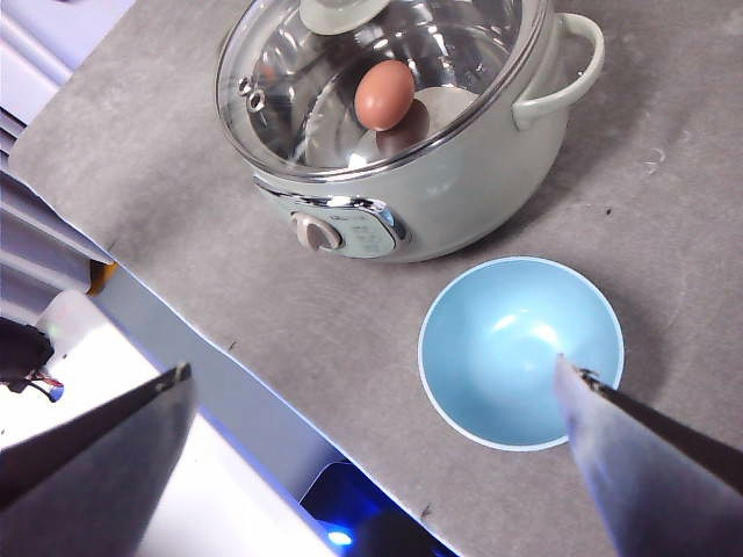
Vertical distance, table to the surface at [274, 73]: 4.6 inches
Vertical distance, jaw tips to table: 9.7 inches
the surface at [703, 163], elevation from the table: 0.0 inches
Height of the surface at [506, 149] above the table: 3.7 inches
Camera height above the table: 14.5 inches
